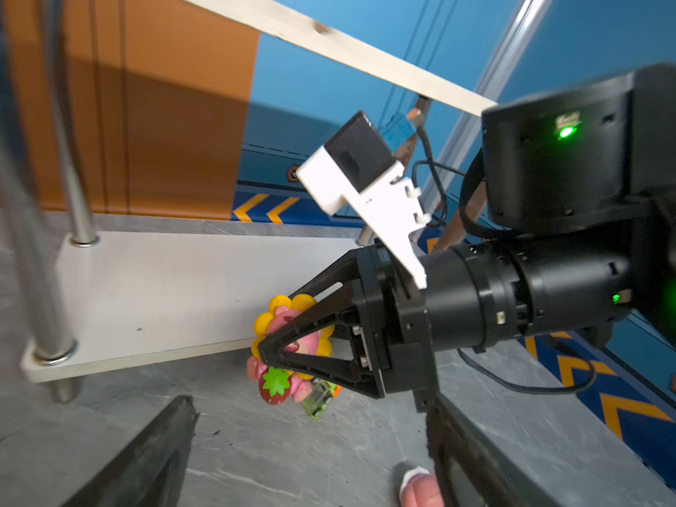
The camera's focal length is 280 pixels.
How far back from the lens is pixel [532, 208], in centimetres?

15.0 cm

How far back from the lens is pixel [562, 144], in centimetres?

13.5 cm

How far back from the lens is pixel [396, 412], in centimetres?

40.2 cm

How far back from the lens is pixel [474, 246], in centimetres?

19.0 cm

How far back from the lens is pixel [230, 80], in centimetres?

49.2 cm

